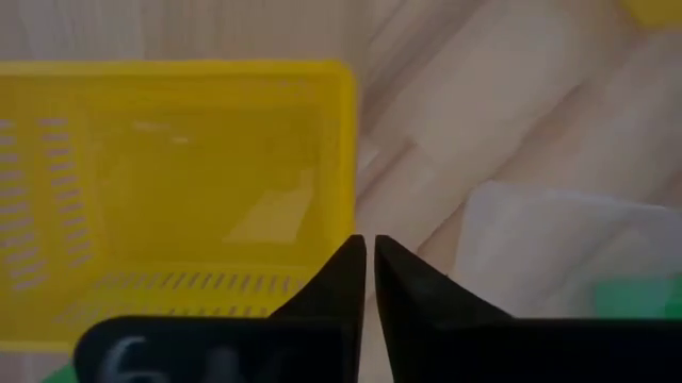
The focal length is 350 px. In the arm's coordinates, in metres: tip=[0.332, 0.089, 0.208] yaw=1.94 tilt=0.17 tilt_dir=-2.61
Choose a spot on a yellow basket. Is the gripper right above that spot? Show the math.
Yellow basket: at (182, 181)
Spot straight below the gripper: (361, 173)
Error right in the picture ≈ -0.165 m
Error up in the picture ≈ -0.006 m
Picture right, in the arm's axes = (cos(yaw), sin(yaw)) = (cos(1.94), sin(1.94)) = (-0.361, 0.933)
Picture up, in the arm's axes = (-sin(yaw), cos(yaw)) = (-0.933, -0.361)
Move = error right · picture right + error up · picture up = -0.165 · (-0.361, 0.933) + (-0.006) · (-0.933, -0.361) = (0.065, -0.152) m
Goal = tip + move = (0.332, 0.089) + (0.065, -0.152) = (0.397, -0.063) m
Length of the move = √(0.065² + (-0.152)²) = 0.165 m
Lined up (within 0.02 m)? 0.165 ≥ 0.02, so no
